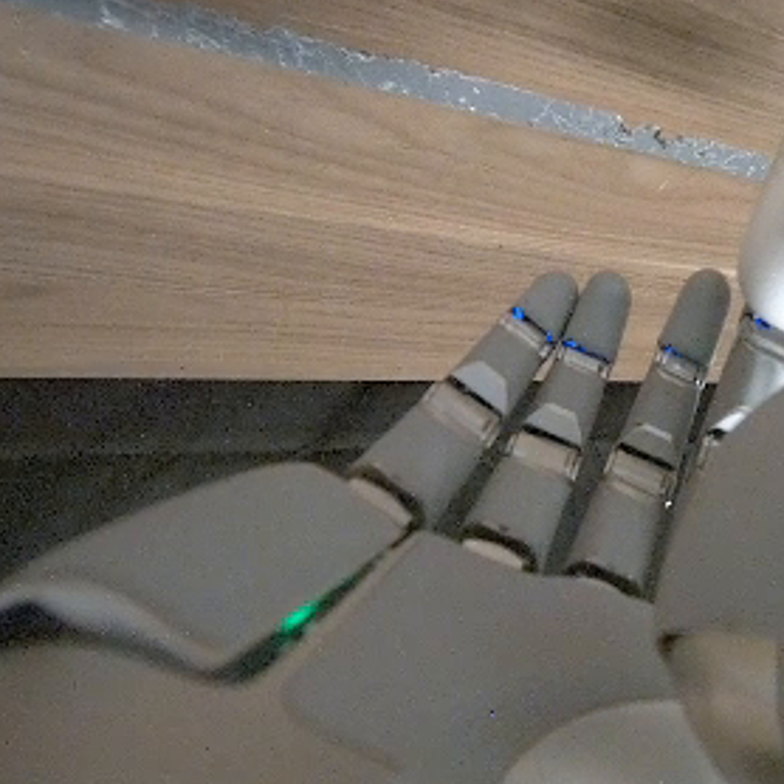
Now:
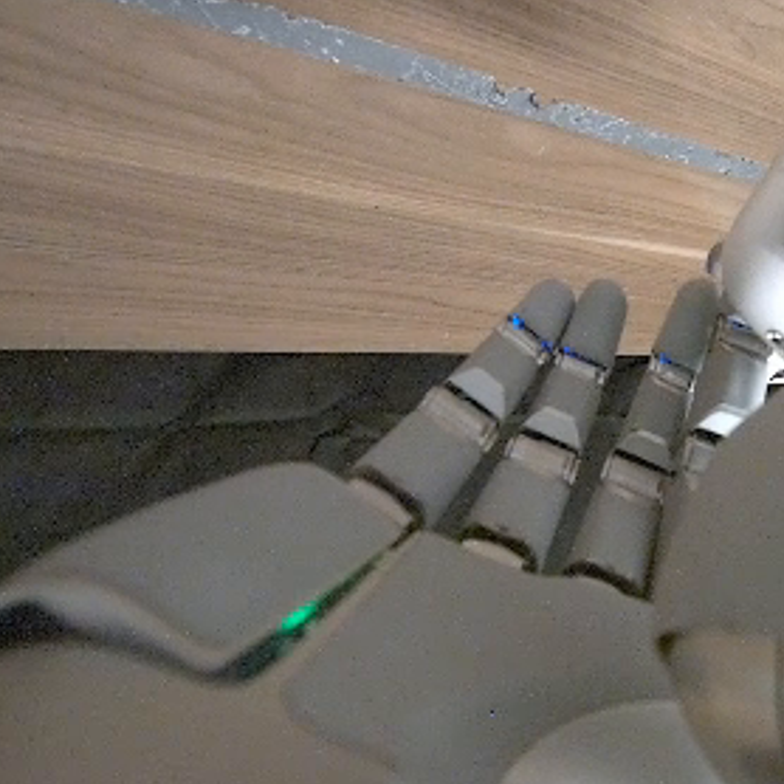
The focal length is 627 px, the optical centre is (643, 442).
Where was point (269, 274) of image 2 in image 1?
[395, 310]
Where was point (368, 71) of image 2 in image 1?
[499, 118]
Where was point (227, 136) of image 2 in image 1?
[365, 184]
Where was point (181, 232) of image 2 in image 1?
[320, 273]
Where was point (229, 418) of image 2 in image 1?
[354, 444]
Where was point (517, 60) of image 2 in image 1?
[645, 98]
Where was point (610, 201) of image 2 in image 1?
[727, 232]
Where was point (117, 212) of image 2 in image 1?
[265, 257]
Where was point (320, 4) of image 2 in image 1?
[459, 56]
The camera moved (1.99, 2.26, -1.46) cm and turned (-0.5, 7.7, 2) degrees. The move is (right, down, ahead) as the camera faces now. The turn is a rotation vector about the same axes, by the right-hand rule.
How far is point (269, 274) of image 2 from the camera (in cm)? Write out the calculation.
Same point in image 1: (395, 310)
Lens distortion: small, but non-square pixels can throw off triangulation
Depth ≈ 42.2 cm
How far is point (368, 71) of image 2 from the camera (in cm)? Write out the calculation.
Same point in image 1: (499, 118)
Lens distortion: small, but non-square pixels can throw off triangulation
Depth ≈ 32.5 cm
